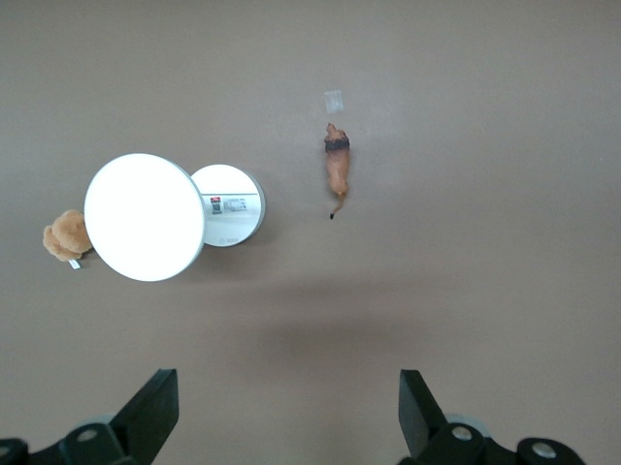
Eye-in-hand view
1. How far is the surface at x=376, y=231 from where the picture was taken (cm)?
Approximately 56.5 cm.
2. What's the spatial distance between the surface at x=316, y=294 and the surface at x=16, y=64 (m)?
Approximately 0.567 m.
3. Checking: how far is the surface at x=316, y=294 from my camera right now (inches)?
Approximately 22.9 in.
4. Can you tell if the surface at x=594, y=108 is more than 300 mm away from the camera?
Yes.
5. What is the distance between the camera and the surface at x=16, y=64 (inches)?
Approximately 21.9 in.
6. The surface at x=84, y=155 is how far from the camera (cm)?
Approximately 57.0 cm.
